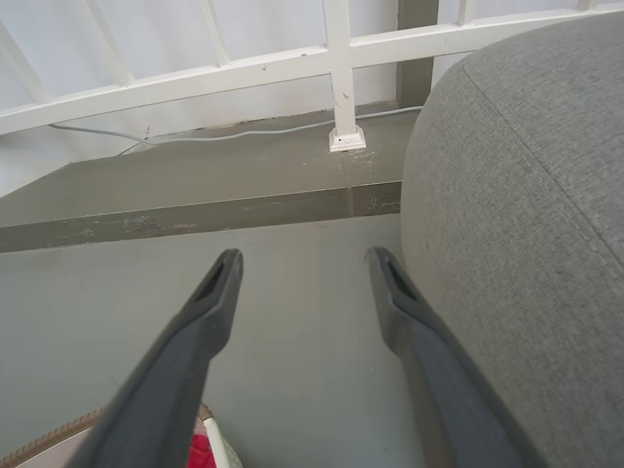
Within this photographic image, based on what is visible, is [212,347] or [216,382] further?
[216,382]

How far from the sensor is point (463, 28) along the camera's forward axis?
0.494 m

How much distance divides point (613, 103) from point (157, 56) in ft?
2.857

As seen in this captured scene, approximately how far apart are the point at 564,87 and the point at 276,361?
0.400 metres

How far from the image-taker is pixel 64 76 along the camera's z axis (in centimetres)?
72.4

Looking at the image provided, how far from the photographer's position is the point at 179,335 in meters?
0.073

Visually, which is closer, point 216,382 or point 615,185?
point 615,185

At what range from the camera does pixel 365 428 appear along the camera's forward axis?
0.356m

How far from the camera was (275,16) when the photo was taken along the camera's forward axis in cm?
69.6

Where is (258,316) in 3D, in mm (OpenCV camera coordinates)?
(-81, 126, 476)

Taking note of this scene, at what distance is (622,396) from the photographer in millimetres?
103

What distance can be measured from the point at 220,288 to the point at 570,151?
170mm

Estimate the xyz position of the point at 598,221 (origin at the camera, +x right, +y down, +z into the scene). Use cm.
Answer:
(11.4, -0.5, 12.9)

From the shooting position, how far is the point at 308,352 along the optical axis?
1.403 feet

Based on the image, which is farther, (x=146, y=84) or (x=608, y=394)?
(x=146, y=84)

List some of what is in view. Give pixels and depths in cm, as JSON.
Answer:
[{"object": "white railing", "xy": [333, 65], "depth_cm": 53.5}, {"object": "raised step", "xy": [171, 214], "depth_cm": 60.0}]

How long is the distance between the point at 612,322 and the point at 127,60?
0.959 meters

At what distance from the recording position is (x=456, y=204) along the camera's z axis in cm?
21.1
